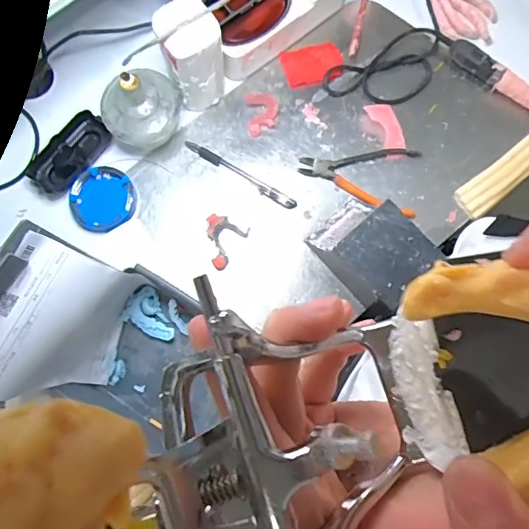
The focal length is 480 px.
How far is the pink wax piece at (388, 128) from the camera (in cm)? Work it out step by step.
Edges: (375, 104), (398, 148)
Physical size ≈ 6.4 cm
Apparent size = √((398 - 375)² + (148 - 104)²) = 50 px
Depth = focal length × physical size / apparent size = 480 × 6.4 / 50 = 61.4 cm
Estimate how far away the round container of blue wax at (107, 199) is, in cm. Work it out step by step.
Edges: (68, 199), (137, 199)
Physical size ≈ 8.5 cm
Apparent size = 137 - 68 = 69 px
Depth = focal length × physical size / apparent size = 480 × 8.5 / 69 = 59.1 cm
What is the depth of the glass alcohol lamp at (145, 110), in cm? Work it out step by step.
Edges: (141, 68), (141, 149)
Physical size ≈ 9.5 cm
Apparent size = 149 - 68 = 81 px
Depth = focal length × physical size / apparent size = 480 × 9.5 / 81 = 56.3 cm
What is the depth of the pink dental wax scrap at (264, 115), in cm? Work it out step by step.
Edges: (257, 92), (257, 137)
Physical size ≈ 5.8 cm
Apparent size = 137 - 92 = 45 px
Depth = focal length × physical size / apparent size = 480 × 5.8 / 45 = 61.9 cm
